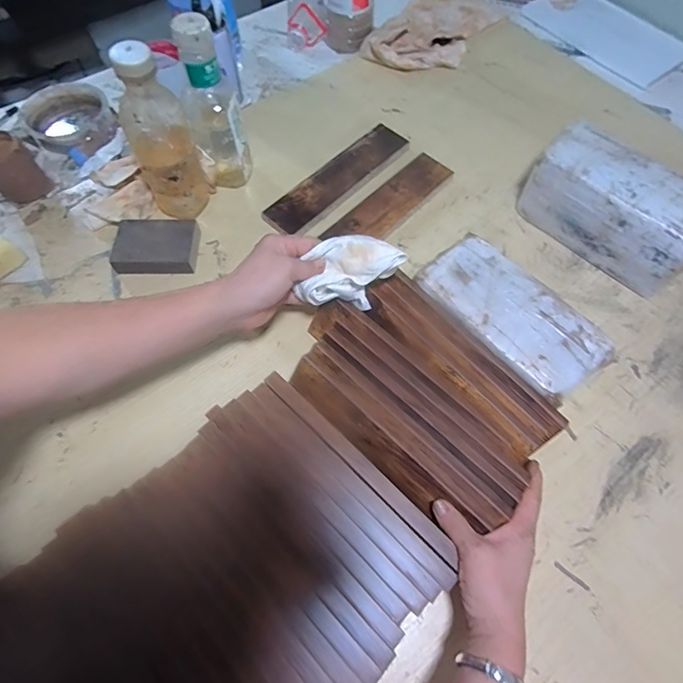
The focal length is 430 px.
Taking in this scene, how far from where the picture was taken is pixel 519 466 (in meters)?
0.409

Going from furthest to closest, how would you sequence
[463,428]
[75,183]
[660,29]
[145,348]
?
1. [660,29]
2. [75,183]
3. [463,428]
4. [145,348]

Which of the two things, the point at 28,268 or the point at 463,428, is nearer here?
the point at 463,428

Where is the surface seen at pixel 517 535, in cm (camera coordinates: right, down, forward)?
(15.0, 16.5, 36.3)

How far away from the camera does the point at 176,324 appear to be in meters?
0.379

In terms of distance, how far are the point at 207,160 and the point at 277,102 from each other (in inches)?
8.76

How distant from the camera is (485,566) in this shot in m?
0.344

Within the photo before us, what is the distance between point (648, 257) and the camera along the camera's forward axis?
0.510m

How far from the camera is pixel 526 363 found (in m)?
0.449

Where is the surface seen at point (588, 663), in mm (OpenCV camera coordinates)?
(224, 292, 388)

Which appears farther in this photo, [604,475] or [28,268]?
[28,268]

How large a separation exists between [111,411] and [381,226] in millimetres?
406

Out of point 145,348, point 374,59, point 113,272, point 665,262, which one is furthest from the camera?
point 374,59

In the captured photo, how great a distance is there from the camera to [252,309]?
1.346 ft

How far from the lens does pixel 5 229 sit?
1.912ft

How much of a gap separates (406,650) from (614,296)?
48.4 centimetres

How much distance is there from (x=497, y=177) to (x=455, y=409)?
397mm

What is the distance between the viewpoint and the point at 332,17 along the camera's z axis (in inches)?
29.51

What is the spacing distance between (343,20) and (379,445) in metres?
0.740

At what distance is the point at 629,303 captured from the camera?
0.555 meters

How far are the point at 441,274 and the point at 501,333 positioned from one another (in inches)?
3.81

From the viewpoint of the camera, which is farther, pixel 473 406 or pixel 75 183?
pixel 75 183

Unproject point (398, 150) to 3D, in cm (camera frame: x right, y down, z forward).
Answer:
(8.5, -28.8, 64.5)
